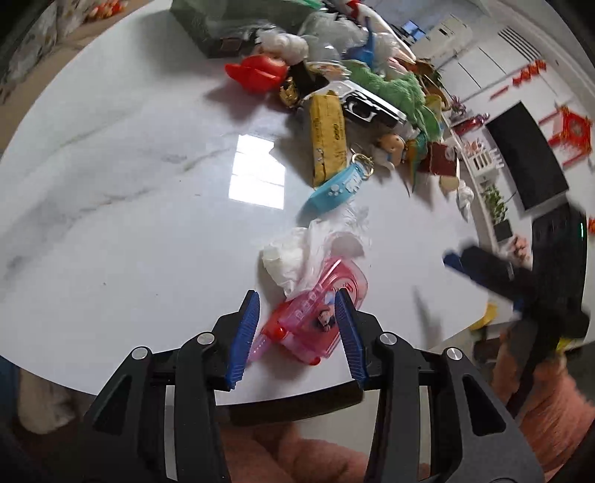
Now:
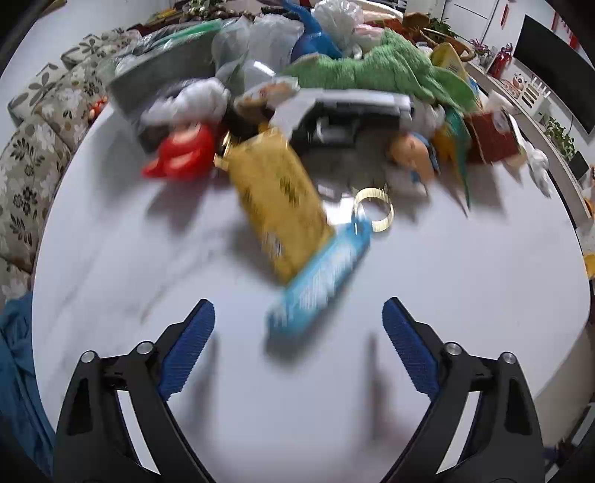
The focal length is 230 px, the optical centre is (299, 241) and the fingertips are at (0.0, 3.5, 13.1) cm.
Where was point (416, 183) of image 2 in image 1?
[389, 162]
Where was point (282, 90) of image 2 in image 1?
[338, 73]
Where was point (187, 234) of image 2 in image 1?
[242, 125]
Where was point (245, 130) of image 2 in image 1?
[300, 82]
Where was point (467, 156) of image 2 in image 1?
[420, 163]
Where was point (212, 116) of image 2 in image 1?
[291, 61]
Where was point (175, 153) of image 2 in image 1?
[265, 69]
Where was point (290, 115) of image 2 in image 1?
[339, 90]
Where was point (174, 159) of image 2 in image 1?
[262, 72]
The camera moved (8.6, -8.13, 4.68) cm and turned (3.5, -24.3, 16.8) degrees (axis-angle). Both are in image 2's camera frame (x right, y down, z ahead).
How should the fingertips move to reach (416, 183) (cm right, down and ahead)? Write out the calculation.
Same point in image 1: (389, 162)
Lens distortion: large, but it mostly cancels out here
Corrected for the turn = (389, 162) rotated by (-3.5, 24.3, -16.8) degrees = (490, 112)
Disparity in x = 490 - 416 = 74 px
Pixels from centre = 490 - 299 = 191 px
Depth = (focal length * move right - pixels from centre * move ahead) / disparity = (230 * 8.6 - 191 * 4.68) / 74 = (1978 - 893.88) / 74 = 1084.12 / 74 = 14.7 cm
Right of the camera: about 8.5 cm
Down from the camera: about -4.2 cm
From the fingertips = (right, down, depth) - fingertips = (8.5, -4.2, 14.7) - (0.0, 3.5, 13.1) = (8.5, -7.7, 1.6) cm
Is that point where the fingertips would close? no
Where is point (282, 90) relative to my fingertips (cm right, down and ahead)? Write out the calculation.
Same point in image 1: (338, 73)
Lens distortion: large, but it mostly cancels out here
Corrected for the turn = (338, 73) rotated by (-3.5, 24.3, -16.8) degrees = (390, 55)
Disparity in x = 390 - 282 = 108 px
Pixels from centre = 390 - 299 = 91 px
Depth = (focal length * move right - pixels from centre * move ahead) / disparity = (230 * 8.6 - 91 * 4.68) / 108 = (1978 - 425.88) / 108 = 1552.12 / 108 = 14.4 cm
Right of the camera: about -1.2 cm
Down from the camera: about -11.3 cm
From the fingertips = (right, down, depth) - fingertips = (-1.2, -11.3, 14.4) - (0.0, 3.5, 13.1) = (-1.2, -14.8, 1.3) cm
Is that point where the fingertips would close? no
